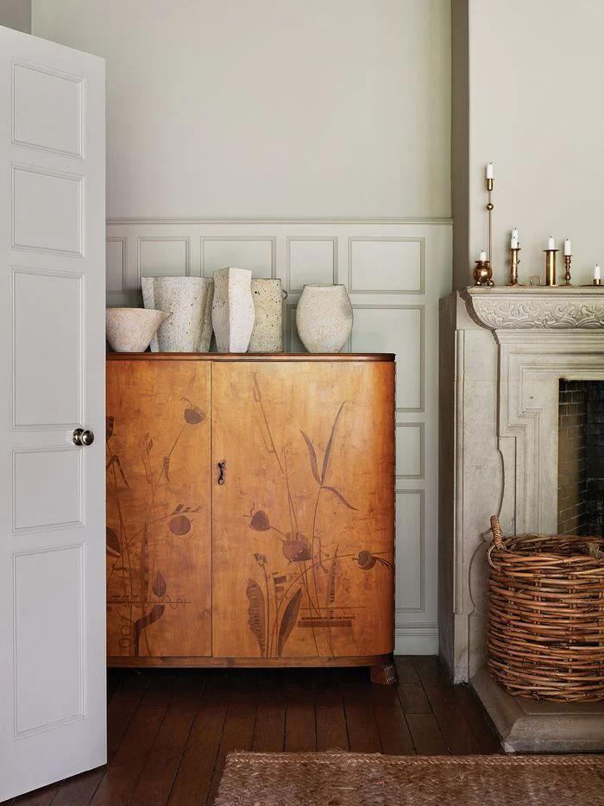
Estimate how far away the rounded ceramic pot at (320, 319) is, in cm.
336.9
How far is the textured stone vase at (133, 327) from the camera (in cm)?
321.1
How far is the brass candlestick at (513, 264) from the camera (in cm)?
314.8
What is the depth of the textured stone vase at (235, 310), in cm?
329.7
